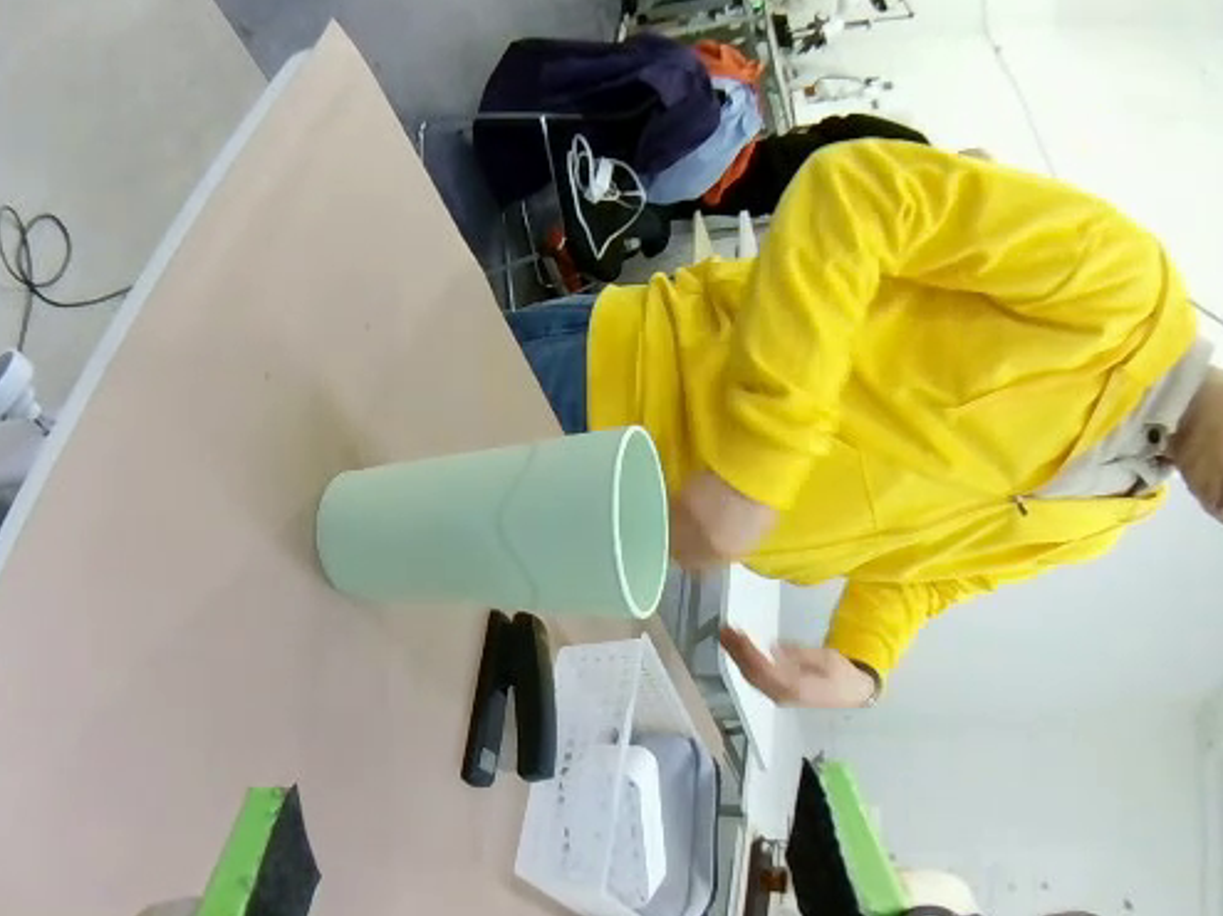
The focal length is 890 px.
What is the real-world size of the cup at 550,523 at its longest?
It comes to about 175 mm.
what is distance of the grey pouch at 689,771 to the camera
Somewhere near 832 mm.
In the real world, how wide is the cup at 550,523?
Roughly 72 mm.
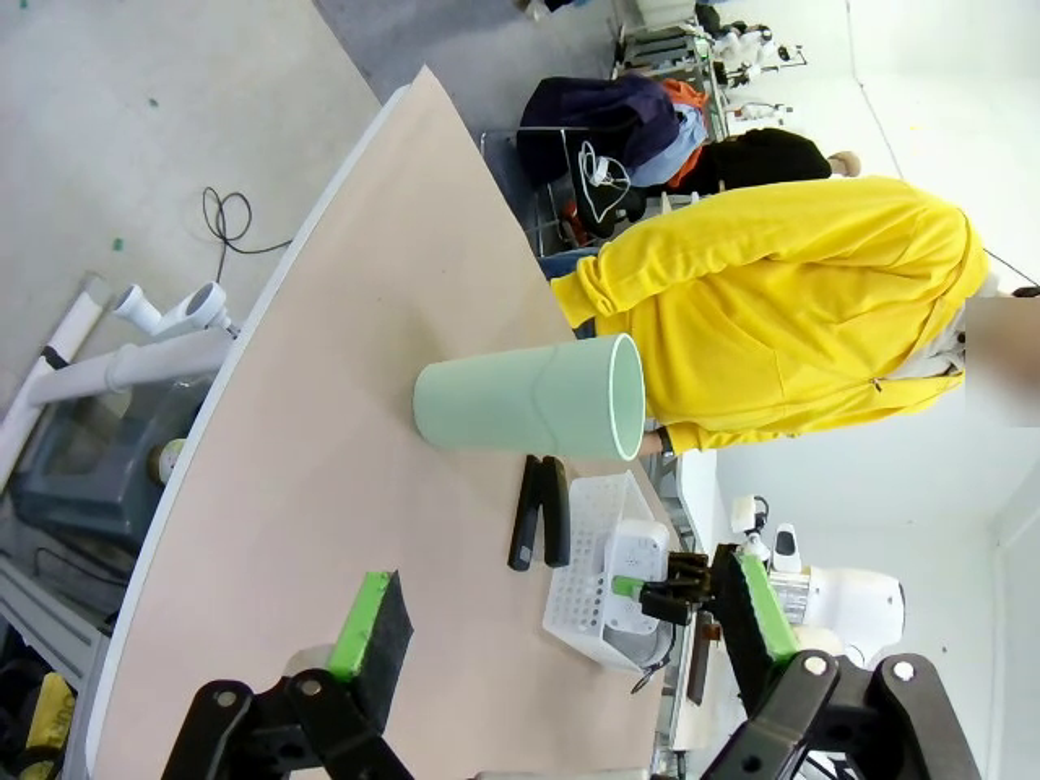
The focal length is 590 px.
what is distance of the cup at 561,398 to the camera
Somewhere near 379 mm.
